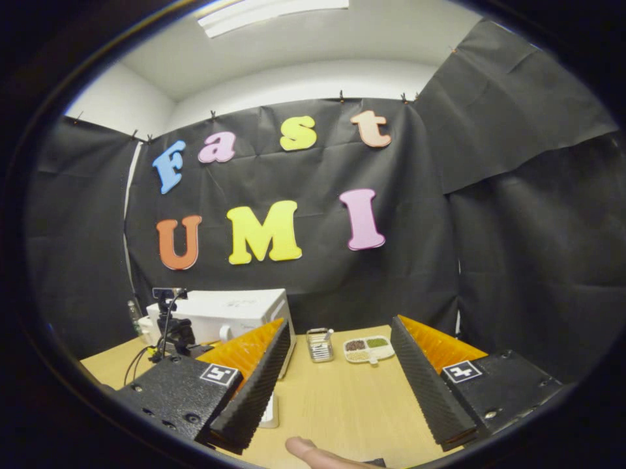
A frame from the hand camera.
Operator: How far do you reckon pixel (328, 380) is from pixel (395, 125)? Answer in centimetres.
Robot: Roughly 136 centimeters.
Operator: How far do you reckon pixel (271, 108) is from pixel (306, 167)? Answer in centimetres.
Robot: Roughly 57 centimeters.
Operator: How far do you reckon pixel (358, 349) is from pixel (460, 165)? Answer in centimetres.
Robot: Roughly 95 centimeters.
Operator: Now determine: pixel (271, 108) or pixel (358, 349), which is farther from the camera?
Robot: Pixel (271, 108).
Operator: Next: depth of pixel (306, 167) minus depth of pixel (328, 380). Answer in centimetres.
Robot: Roughly 55 centimeters.
